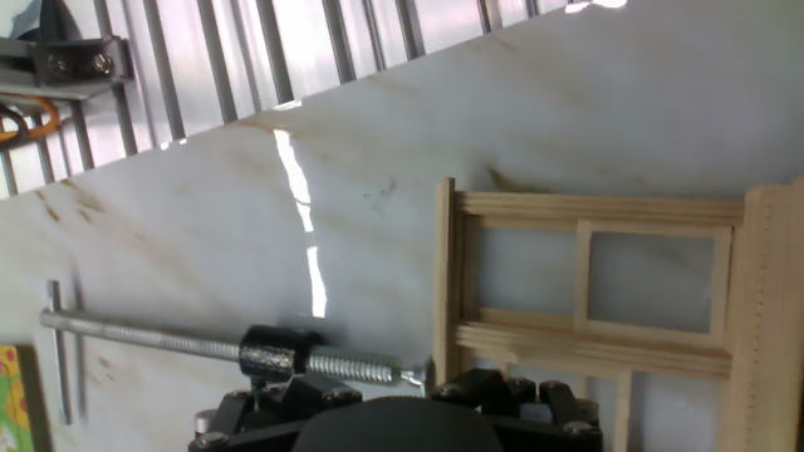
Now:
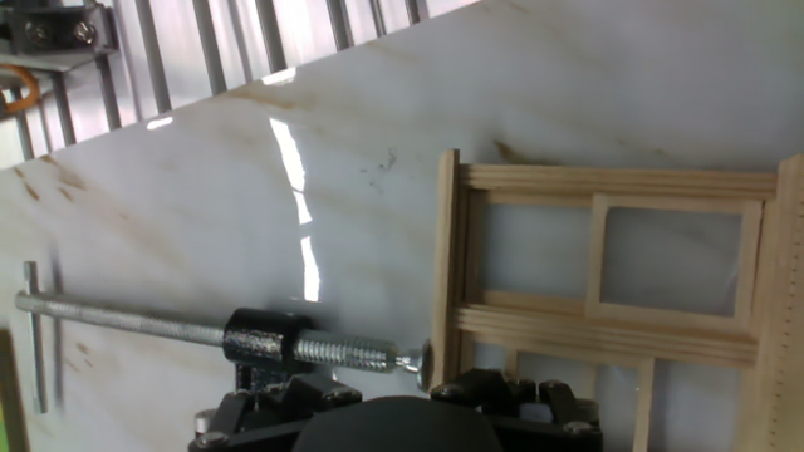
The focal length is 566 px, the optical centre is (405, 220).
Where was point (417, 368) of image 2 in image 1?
[421, 382]
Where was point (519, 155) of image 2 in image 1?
[510, 181]
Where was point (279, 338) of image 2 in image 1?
[291, 354]
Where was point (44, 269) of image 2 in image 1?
[66, 287]
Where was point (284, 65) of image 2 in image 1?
[291, 97]
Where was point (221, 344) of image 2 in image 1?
[237, 360]
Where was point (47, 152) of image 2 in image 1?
[66, 176]
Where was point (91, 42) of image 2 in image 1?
[108, 72]
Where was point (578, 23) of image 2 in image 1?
[563, 60]
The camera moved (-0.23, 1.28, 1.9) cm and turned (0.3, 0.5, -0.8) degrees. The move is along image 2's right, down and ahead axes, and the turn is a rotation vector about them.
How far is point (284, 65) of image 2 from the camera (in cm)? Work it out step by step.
Same point in image 1: (291, 97)
Lens distortion: small
Corrected for the turn = (291, 97) rotated by (-0.3, -0.5, 0.8) degrees = (288, 98)
Parallax in y = 98 - 65 = 33 px
Pixels from centre = 98 - 220 = -122 px
Depth = (focal length × move down - pixels from centre × move ahead) / parallax = (566 × 1.28 - (-122) × 1.9) / 33 = (724.48 - (-231.8)) / 33 = 956.28 / 33 = 29.0 cm
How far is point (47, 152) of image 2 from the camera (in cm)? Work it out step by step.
Same point in image 1: (66, 176)
Lens distortion: small
Corrected for the turn = (66, 176) rotated by (-0.3, -0.5, 0.8) degrees = (60, 174)
Parallax in y = 174 - 152 = 22 px
Pixels from centre = 174 - 220 = -46 px
Depth = (focal length × move down - pixels from centre × move ahead) / parallax = (566 × 1.28 - (-46) × 1.9) / 22 = (724.48 - (-87.4)) / 22 = 811.88 / 22 = 36.9 cm
